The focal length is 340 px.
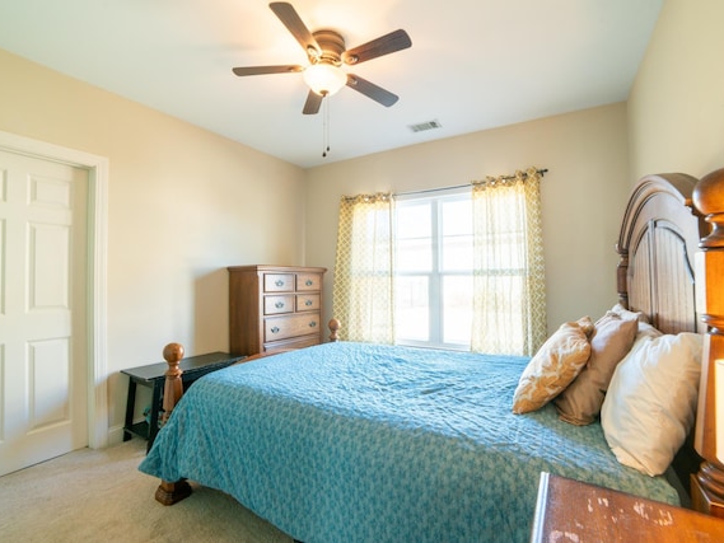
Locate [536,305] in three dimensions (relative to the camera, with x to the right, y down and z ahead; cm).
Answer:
(157, 31, 308)

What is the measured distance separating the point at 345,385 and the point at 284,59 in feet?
6.97

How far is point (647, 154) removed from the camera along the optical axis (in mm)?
2317

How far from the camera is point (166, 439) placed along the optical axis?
69.2 inches

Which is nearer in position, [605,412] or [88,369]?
[605,412]

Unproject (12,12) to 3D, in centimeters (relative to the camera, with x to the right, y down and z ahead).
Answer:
(-193, -143, 179)

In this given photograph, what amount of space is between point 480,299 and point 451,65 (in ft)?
6.68

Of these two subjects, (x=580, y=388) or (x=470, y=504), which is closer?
(x=470, y=504)

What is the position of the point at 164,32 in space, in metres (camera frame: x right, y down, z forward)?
(-1.18, -1.43, 1.97)

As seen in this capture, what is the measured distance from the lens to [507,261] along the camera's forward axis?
3.26m

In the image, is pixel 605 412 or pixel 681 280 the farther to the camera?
pixel 681 280

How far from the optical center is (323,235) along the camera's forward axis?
14.4 ft

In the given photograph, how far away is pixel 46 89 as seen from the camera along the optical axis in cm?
227

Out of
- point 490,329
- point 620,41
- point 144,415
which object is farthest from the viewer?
point 490,329

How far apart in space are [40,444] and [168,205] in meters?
1.99

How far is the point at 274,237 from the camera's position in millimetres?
4078

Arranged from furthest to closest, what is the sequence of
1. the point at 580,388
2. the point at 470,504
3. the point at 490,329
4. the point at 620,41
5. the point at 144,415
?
the point at 490,329, the point at 144,415, the point at 620,41, the point at 580,388, the point at 470,504

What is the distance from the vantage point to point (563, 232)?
309 centimetres

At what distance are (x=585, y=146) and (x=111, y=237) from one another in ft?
13.2

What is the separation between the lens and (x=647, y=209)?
173cm

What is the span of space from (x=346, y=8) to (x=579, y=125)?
232cm

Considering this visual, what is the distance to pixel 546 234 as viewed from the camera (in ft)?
10.3

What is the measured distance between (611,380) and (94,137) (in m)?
3.49
